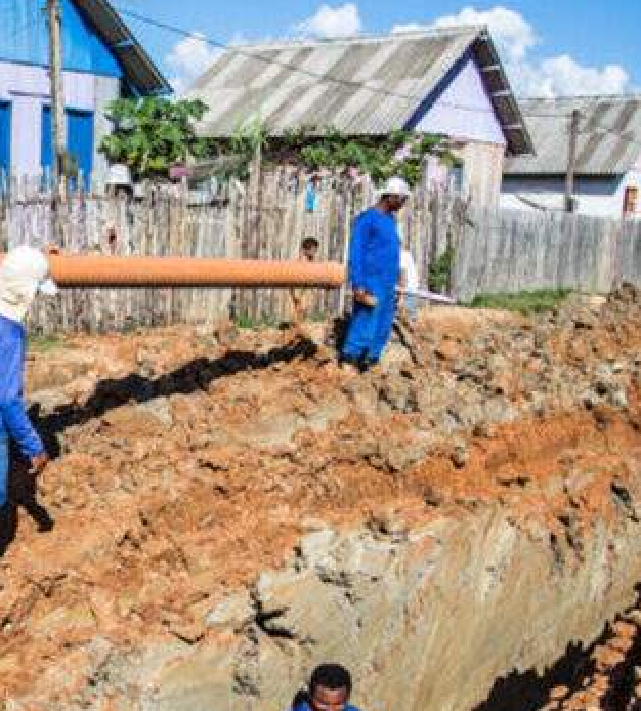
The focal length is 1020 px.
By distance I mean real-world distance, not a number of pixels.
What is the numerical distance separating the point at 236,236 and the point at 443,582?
5.52 m

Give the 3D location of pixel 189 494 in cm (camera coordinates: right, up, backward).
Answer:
(-81, -86, -622)

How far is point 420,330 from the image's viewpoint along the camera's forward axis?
34.3 feet

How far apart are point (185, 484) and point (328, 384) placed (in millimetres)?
2069

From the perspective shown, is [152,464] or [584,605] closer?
[152,464]

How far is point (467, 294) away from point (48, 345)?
7.01 m

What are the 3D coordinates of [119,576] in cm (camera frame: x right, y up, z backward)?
(-108, -119, -544)

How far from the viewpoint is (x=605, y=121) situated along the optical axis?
96.9ft

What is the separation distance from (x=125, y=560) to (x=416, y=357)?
12.5ft

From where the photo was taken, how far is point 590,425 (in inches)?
334

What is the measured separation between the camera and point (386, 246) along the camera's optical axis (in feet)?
25.6

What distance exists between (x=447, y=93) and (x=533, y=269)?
5629mm

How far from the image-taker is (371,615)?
5958 mm

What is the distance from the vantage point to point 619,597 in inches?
318

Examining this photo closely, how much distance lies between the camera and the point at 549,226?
16.6 meters

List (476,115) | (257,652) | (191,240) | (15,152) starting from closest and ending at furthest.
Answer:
1. (257,652)
2. (191,240)
3. (15,152)
4. (476,115)

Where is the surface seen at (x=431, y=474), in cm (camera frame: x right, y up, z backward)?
(78, -84, -719)

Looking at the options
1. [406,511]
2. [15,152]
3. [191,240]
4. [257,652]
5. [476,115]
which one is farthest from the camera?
[476,115]

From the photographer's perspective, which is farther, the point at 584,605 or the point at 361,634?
the point at 584,605

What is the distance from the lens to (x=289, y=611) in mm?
5488

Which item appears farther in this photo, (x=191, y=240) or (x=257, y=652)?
(x=191, y=240)

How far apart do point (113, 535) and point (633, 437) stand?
4.62 meters

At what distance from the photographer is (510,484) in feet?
23.9
